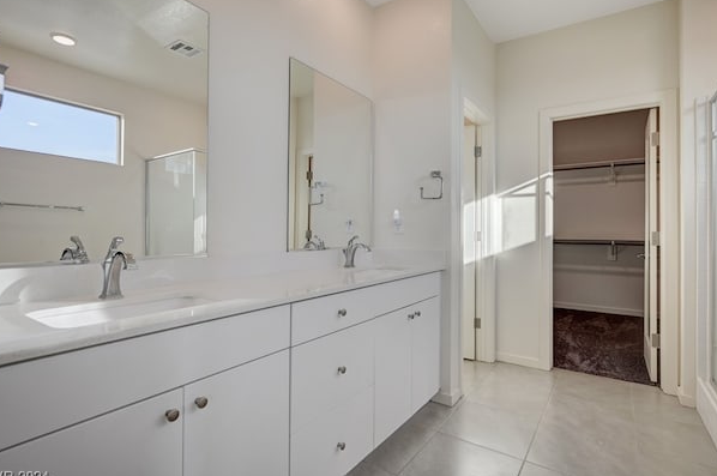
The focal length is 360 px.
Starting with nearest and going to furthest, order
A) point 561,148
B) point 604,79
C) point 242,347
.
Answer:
point 242,347 → point 604,79 → point 561,148

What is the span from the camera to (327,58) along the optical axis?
236cm

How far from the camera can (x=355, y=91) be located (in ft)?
8.48

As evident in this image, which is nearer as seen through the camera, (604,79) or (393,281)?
(393,281)

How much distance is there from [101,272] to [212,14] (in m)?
1.23

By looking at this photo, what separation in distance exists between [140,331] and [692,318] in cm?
305

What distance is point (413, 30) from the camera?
2.54 m

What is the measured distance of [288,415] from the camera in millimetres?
1266

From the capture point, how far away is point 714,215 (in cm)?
217

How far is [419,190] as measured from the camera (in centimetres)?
249

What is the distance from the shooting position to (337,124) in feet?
8.05

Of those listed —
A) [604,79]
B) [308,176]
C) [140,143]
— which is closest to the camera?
[140,143]

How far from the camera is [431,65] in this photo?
8.02ft

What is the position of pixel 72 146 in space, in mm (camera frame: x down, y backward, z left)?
(-316, -1280, 990)

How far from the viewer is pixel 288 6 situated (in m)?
2.06

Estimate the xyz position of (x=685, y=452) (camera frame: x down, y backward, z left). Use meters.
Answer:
(1.10, -1.83, -1.68)

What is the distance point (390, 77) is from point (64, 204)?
2.16m

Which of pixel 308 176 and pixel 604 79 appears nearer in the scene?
pixel 308 176

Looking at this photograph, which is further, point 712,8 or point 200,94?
point 712,8

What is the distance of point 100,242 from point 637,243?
5.51 metres

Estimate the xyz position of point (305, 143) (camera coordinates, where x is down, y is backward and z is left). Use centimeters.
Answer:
(-57, -219, 32)

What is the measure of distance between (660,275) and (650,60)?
1561 mm

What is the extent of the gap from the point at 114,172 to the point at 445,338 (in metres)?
2.02
